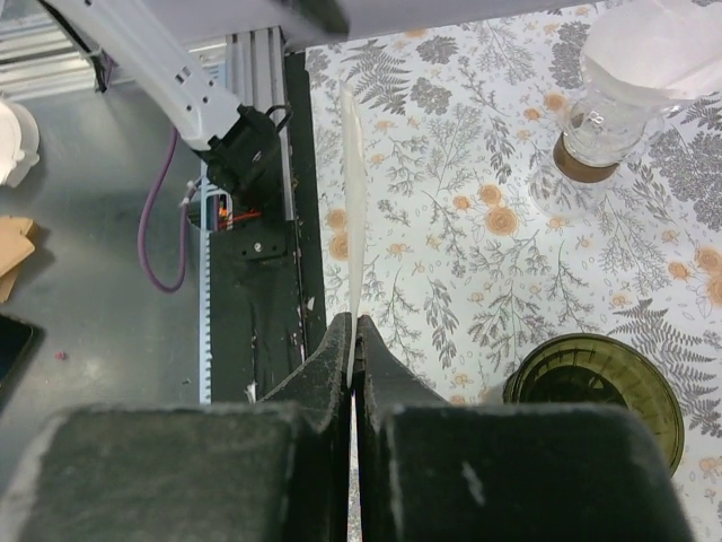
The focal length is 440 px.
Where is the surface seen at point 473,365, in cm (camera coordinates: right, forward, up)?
(12.9, 50.1, -10.5)

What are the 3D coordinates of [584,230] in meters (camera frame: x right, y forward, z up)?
(0.280, 0.544, 0.052)

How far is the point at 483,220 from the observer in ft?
1.846

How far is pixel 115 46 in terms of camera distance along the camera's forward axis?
388 mm

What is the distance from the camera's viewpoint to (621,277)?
519 millimetres

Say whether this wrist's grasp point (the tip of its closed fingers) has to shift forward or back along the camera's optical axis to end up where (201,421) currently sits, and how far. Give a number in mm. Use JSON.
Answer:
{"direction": "back", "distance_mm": 116}

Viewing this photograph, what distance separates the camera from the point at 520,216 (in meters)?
0.560

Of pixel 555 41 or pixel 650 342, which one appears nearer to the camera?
pixel 650 342

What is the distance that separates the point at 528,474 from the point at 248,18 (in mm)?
817

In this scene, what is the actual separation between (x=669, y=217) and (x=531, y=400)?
36.7 centimetres

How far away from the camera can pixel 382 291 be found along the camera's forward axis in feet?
1.780

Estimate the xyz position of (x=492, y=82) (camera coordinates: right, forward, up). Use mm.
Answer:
(194, 638, 275)

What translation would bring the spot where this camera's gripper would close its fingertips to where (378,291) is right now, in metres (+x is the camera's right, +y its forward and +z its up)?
(0.026, 0.394, -0.006)

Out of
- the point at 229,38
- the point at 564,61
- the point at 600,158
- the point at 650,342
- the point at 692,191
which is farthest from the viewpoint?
the point at 229,38

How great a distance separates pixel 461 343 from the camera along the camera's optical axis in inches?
20.10

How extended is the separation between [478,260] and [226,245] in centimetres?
32.4

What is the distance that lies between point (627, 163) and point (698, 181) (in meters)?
0.085

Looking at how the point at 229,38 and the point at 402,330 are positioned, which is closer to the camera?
the point at 402,330

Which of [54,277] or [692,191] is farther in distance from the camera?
[54,277]

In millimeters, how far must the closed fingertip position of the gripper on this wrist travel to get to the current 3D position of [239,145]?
379

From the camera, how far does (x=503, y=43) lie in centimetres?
66.2

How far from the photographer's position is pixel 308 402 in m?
0.078

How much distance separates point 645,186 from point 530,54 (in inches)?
10.14

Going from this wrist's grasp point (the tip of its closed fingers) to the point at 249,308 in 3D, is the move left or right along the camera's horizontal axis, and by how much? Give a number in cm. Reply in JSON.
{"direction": "left", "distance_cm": 13.3}

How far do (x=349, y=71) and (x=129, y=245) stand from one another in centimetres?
40.9

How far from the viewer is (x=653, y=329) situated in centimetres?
49.4

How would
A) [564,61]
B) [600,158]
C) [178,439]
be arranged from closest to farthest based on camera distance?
[178,439] → [600,158] → [564,61]
